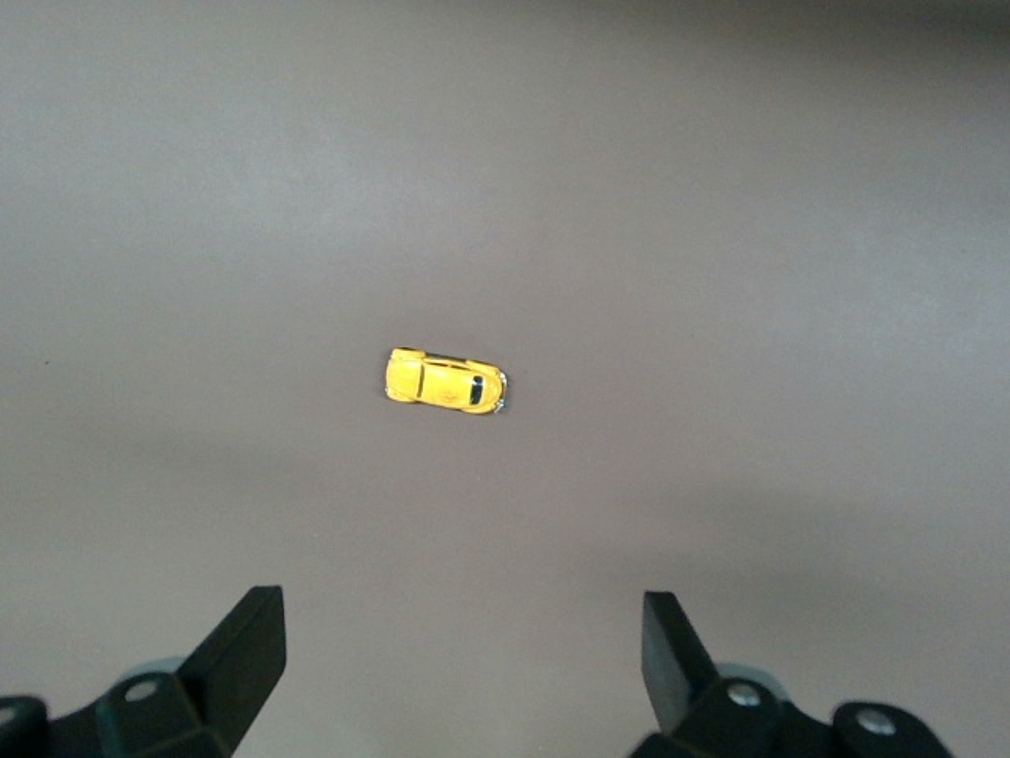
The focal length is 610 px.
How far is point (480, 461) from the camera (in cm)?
57.9
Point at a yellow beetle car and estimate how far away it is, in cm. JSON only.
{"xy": [418, 378], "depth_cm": 54.0}
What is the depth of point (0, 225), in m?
0.584
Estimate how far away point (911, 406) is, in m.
0.547
